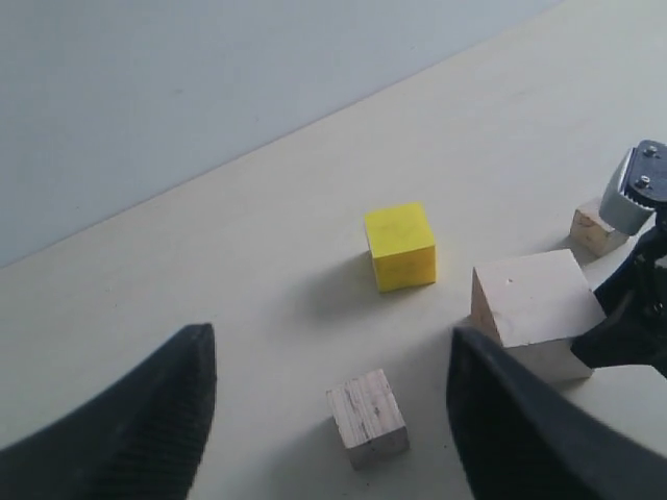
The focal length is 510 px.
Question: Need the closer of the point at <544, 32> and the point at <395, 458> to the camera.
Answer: the point at <395, 458>

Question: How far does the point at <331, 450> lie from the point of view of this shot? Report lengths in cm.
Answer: 43.2 centimeters

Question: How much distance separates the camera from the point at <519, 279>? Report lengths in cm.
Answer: 41.7 centimeters

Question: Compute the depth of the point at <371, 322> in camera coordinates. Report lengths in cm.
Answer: 50.5 centimeters

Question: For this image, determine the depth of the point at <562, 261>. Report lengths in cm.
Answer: 42.2 centimeters

